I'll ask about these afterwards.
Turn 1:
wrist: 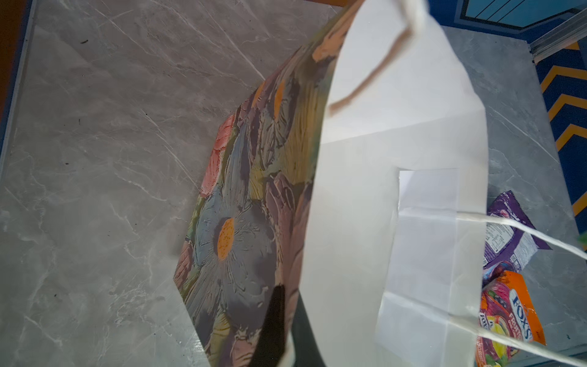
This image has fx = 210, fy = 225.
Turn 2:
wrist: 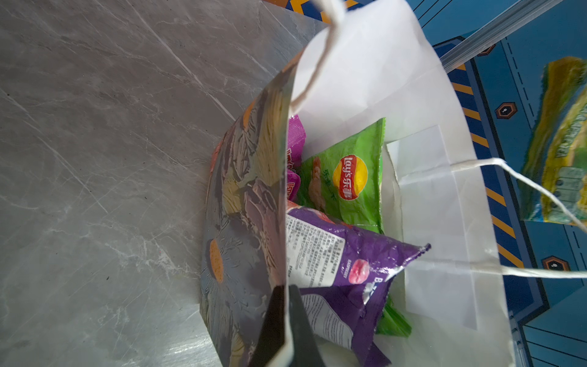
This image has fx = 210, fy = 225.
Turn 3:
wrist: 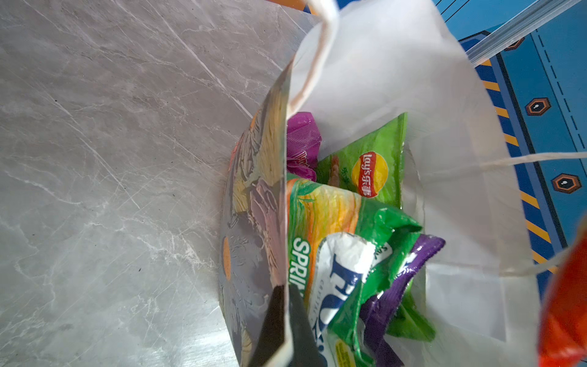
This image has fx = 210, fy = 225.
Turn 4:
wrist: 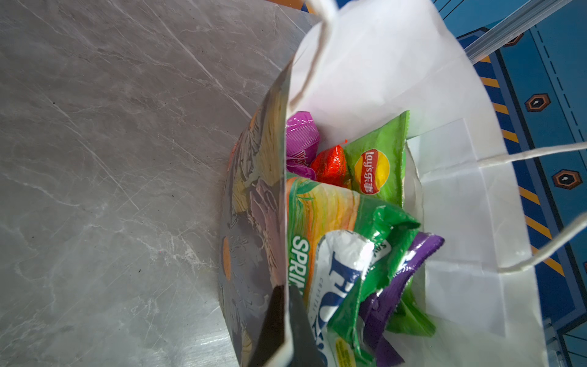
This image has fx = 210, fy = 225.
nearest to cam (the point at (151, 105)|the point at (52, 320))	the point at (52, 320)
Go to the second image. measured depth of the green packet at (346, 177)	194 millimetres
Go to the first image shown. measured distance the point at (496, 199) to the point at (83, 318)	742 millimetres
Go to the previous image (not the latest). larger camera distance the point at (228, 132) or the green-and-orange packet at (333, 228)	the point at (228, 132)
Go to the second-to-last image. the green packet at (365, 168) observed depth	195 millimetres
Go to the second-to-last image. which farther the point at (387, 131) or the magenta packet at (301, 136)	the magenta packet at (301, 136)
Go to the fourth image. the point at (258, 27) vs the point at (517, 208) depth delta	299 millimetres
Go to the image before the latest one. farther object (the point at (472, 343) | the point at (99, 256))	the point at (99, 256)
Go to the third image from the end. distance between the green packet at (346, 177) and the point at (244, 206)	107 millimetres
